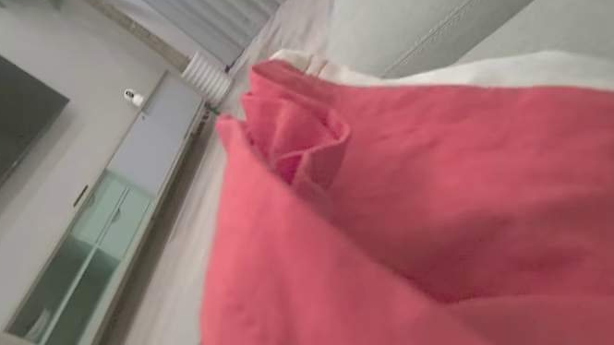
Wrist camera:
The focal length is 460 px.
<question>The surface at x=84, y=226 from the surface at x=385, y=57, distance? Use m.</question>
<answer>2.10 m.</answer>
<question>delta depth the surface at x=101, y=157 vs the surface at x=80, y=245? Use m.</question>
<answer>0.67 m.</answer>
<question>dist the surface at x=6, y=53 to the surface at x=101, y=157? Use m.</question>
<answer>0.86 m.</answer>
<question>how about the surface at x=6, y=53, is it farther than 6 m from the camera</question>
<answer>No.</answer>
